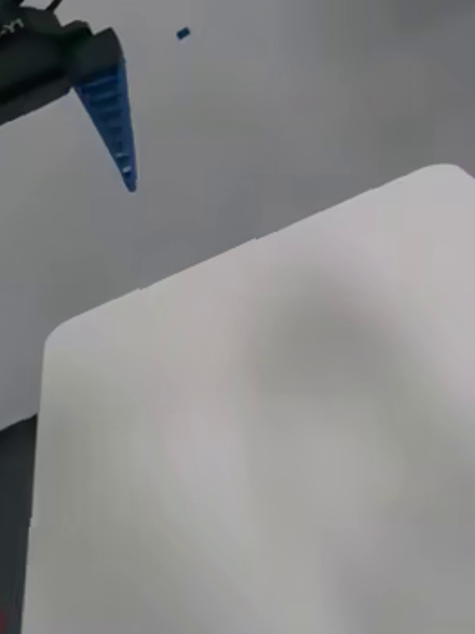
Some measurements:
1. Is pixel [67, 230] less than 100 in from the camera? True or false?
true
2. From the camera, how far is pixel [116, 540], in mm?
647 mm
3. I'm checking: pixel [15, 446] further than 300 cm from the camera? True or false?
false
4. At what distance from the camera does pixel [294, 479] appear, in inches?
24.9 in
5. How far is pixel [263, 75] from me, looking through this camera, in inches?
66.0 in
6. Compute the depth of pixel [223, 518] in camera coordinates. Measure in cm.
62.6 cm
